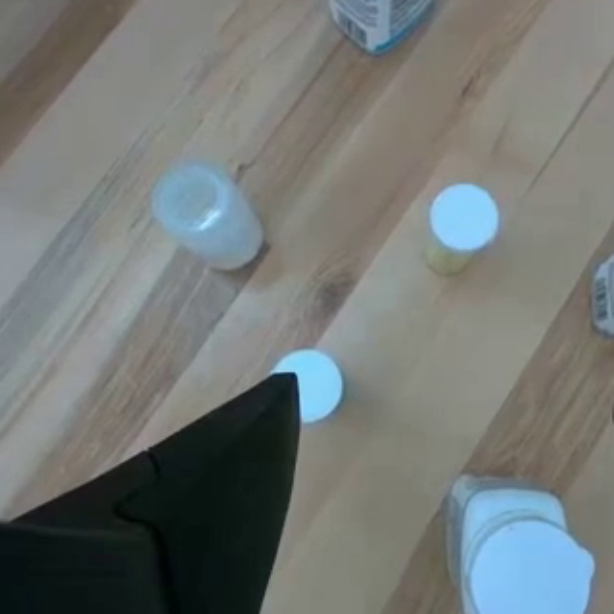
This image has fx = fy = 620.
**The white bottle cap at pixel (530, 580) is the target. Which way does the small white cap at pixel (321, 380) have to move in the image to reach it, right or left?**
right

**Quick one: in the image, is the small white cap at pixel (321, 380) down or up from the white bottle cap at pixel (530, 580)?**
up

